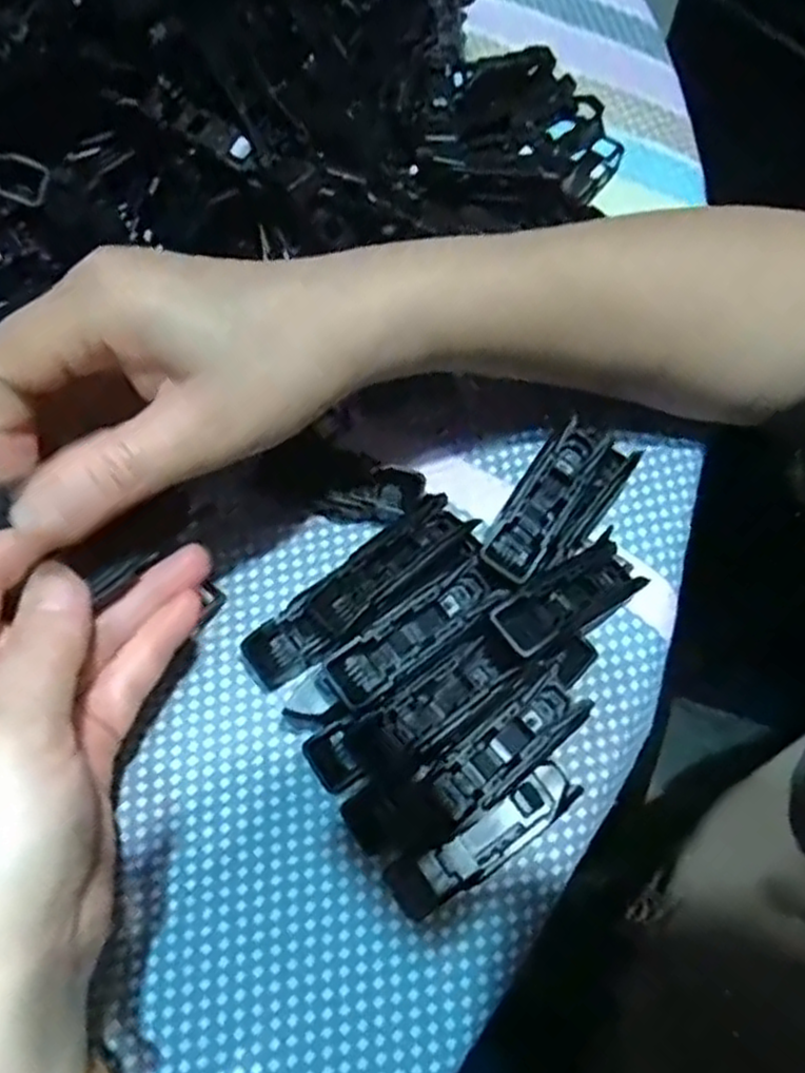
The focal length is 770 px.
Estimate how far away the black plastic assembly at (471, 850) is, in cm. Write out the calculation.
Edge pixels: (398, 905), (579, 785)
Actual size ≈ 6.9 cm
Apparent size = √((579 − 398)² + (905 − 785)²) = 217 px
Distance from the camera = focal length × actual size / apparent size = 770 × 6.9 / 217 = 24.5 cm
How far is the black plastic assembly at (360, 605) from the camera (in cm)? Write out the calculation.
Edge pixels: (250, 674), (455, 515)
Actual size ≈ 9.1 cm
Apparent size = √((455 − 250)² + (674 − 515)²) = 259 px
Distance from the camera = focal length × actual size / apparent size = 770 × 9.1 / 259 = 27.1 cm
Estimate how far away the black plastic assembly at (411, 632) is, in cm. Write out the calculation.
Edge pixels: (335, 695), (497, 582)
Actual size ≈ 6.4 cm
Apparent size = √((497 − 335)² + (695 − 582)²) = 198 px
Distance from the camera = focal length × actual size / apparent size = 770 × 6.4 / 198 = 24.9 cm
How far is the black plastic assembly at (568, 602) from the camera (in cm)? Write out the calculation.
Edge pixels: (505, 643), (624, 561)
Actual size ≈ 5.0 cm
Apparent size = √((624 − 505)² + (643 − 561)²) = 145 px
Distance from the camera = focal length × actual size / apparent size = 770 × 5.0 / 145 = 26.6 cm
